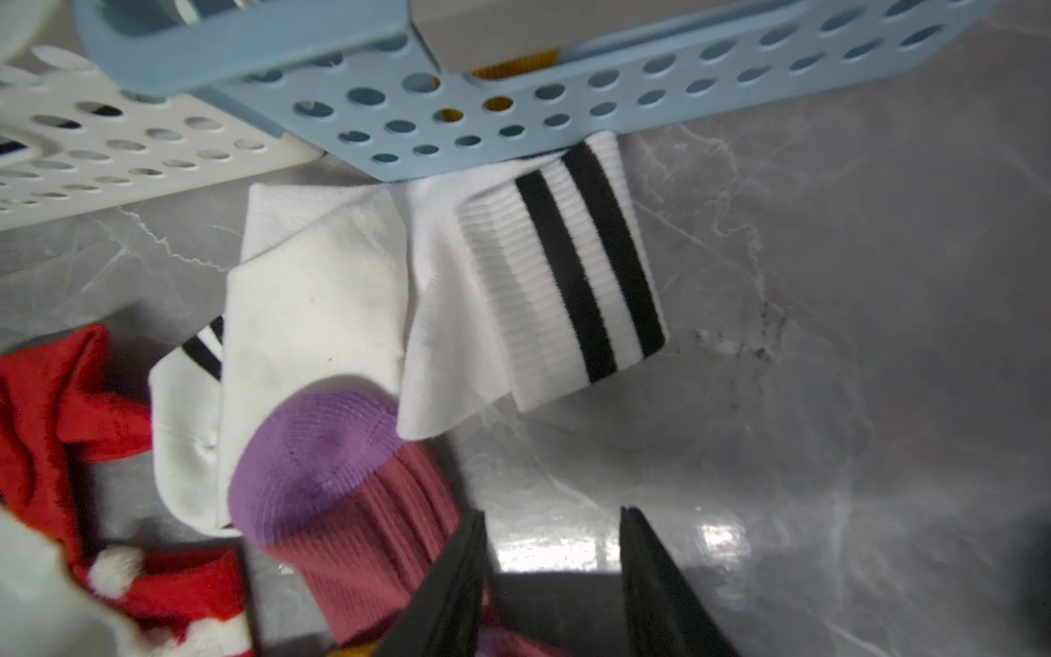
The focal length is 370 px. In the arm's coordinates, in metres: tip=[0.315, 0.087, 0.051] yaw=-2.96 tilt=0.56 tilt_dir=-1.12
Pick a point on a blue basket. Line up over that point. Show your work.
Blue basket: pixel (370, 101)
Where the gripper would land: (562, 474)
Error right in the picture ≈ -0.043 m
Error up in the picture ≈ 0.102 m
Picture right, in the arm's axes = (cos(yaw), sin(yaw)) = (cos(-2.96), sin(-2.96)) = (-0.984, -0.181)
Picture up, in the arm's axes = (-sin(yaw), cos(yaw)) = (0.181, -0.984)
Move = error right × picture right + error up × picture up = -0.043 × (-0.984, -0.181) + 0.102 × (0.181, -0.984) = (0.061, -0.093) m
Goal = tip + move = (0.315, 0.087) + (0.061, -0.093) = (0.376, -0.006) m
Distance to move = √(0.061² + (-0.093)²) = 0.111 m
Lined up before moving (within 0.02 m)? 0.111 ≥ 0.02, so no
